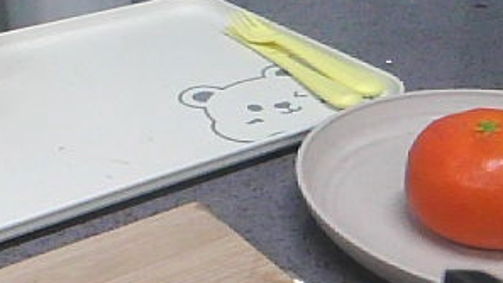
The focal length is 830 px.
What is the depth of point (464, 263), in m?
0.386
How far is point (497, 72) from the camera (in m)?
0.584
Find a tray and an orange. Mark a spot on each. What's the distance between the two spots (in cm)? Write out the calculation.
Tray: at (78, 116), depth ~ 52.7 cm
Orange: at (488, 170), depth ~ 37.5 cm
Difference in the image plane ~ 19.4 cm
Depth difference = 52.7 - 37.5 = 15.2 cm
Straight-line distance = sqrt(difference in the image plane**2 + depth difference**2) = sqrt(19.4**2 + 15.2**2) = 24.6 cm
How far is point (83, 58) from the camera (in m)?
0.613
